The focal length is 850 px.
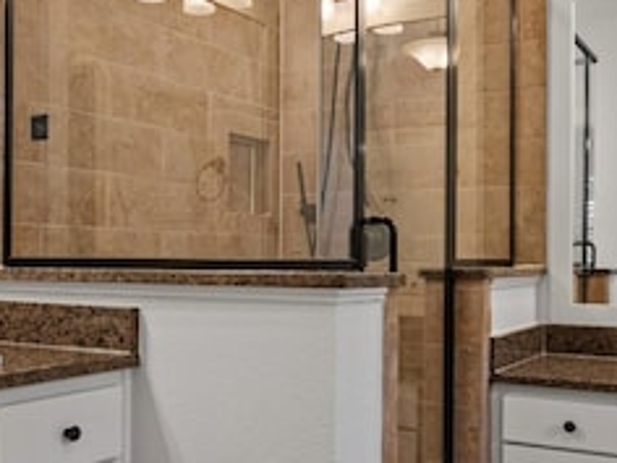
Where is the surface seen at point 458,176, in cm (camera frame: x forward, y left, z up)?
(248, -44, 16)

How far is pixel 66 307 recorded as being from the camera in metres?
1.92

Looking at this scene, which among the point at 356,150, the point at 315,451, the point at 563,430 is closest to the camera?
the point at 315,451

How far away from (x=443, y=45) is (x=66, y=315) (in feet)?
4.16

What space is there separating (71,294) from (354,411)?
2.44 ft

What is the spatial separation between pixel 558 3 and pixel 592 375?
4.01 ft

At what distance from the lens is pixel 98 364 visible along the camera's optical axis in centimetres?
169

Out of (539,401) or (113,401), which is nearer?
(113,401)

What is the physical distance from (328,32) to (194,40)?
0.50 metres

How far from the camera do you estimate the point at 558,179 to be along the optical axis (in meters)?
2.79

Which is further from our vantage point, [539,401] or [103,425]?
[539,401]

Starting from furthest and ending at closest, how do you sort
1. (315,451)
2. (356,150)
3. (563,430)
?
1. (563,430)
2. (356,150)
3. (315,451)

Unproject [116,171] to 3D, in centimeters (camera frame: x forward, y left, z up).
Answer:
(226, 51, 16)

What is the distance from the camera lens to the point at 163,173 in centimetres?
225

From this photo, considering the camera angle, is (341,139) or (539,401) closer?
(341,139)

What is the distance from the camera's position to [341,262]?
5.68ft

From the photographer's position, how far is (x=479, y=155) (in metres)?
2.63

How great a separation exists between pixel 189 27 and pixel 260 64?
27 centimetres

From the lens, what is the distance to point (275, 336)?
5.31 feet

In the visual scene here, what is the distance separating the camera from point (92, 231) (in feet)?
7.06

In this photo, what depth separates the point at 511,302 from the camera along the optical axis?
101 inches

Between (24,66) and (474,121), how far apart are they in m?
1.31

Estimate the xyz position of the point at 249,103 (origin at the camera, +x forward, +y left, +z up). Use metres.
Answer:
(2.22, 0.15, 0.33)
